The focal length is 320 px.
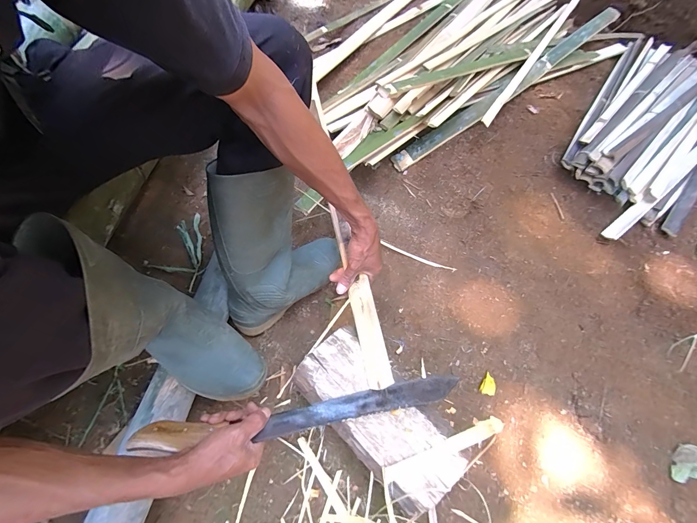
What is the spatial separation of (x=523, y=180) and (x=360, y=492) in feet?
2.563

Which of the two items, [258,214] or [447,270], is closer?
[258,214]

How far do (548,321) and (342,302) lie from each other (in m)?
0.444

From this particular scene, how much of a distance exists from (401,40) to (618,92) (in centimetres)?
66.5

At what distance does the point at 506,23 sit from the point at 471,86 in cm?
37.8

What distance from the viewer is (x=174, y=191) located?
0.790 m

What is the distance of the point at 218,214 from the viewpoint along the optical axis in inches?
17.74

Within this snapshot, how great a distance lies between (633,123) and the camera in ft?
2.641

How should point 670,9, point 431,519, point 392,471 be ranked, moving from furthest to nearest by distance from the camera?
point 670,9 > point 431,519 > point 392,471

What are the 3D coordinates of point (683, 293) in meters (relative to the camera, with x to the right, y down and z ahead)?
(0.753, 0.072, 0.715)

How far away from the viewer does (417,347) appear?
0.657 meters

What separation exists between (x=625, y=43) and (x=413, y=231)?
1.043 meters

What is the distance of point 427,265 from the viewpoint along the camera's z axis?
732 mm

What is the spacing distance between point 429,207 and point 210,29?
2.088 feet

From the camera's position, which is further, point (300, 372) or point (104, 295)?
point (300, 372)

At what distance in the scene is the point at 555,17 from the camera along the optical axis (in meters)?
1.065

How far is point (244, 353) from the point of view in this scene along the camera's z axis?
533 millimetres

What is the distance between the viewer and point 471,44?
3.000ft

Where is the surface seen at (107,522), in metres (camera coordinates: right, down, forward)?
(-0.320, 0.346, 0.442)

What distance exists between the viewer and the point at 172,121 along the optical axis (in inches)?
16.47

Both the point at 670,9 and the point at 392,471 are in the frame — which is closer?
the point at 392,471

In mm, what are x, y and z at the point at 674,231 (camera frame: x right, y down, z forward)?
(779, -73, 758)

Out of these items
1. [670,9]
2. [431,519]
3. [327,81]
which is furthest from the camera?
[670,9]
